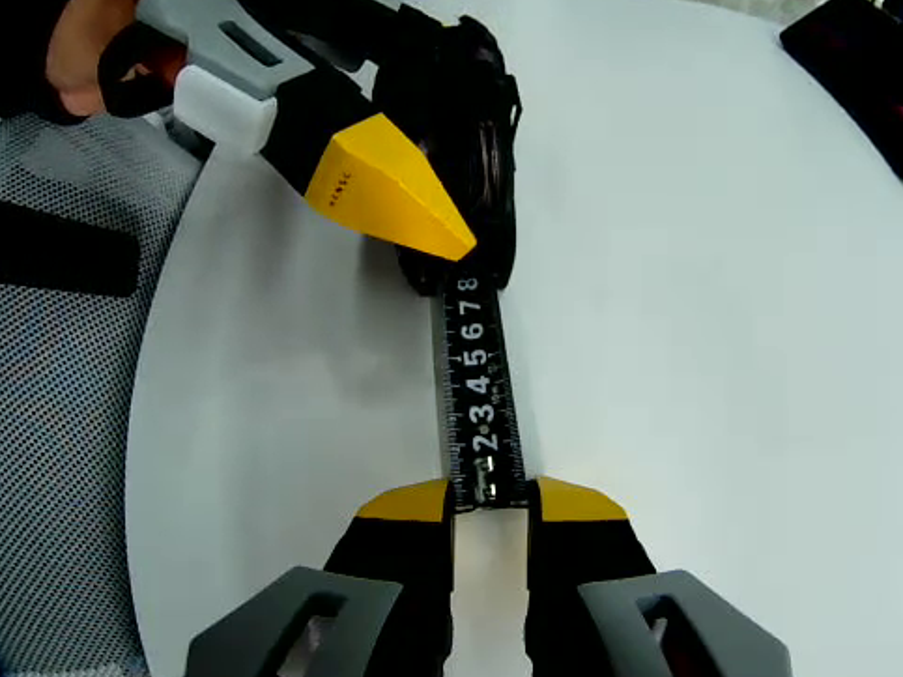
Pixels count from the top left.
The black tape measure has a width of 2.2 cm.
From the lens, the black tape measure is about 11.3 cm away.
